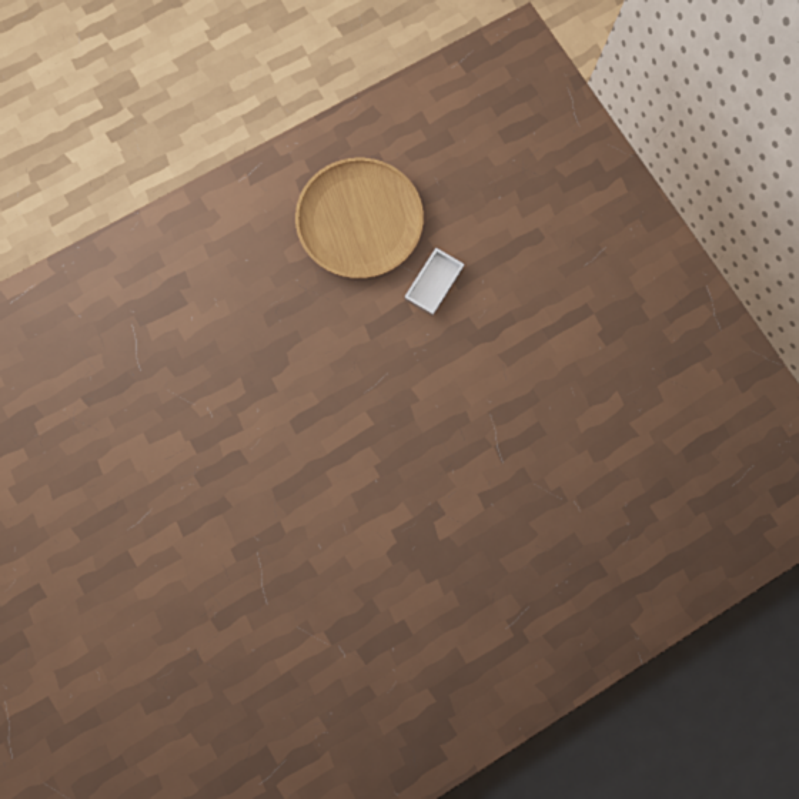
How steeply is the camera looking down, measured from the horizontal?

80 degrees

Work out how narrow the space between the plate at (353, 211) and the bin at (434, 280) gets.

0.9in

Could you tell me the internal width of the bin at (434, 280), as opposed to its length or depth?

1.3in

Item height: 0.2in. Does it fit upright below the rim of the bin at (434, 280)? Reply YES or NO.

YES

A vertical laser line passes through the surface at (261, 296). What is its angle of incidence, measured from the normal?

0 degrees

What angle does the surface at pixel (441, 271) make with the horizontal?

0 degrees

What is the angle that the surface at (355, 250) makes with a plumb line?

90 degrees

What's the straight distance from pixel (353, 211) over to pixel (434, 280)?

5.1in

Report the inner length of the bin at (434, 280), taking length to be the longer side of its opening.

2.6in

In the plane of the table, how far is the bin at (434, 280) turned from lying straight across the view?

58 degrees

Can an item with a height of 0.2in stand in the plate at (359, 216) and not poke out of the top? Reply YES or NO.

YES

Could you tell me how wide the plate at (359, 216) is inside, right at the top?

5.7in

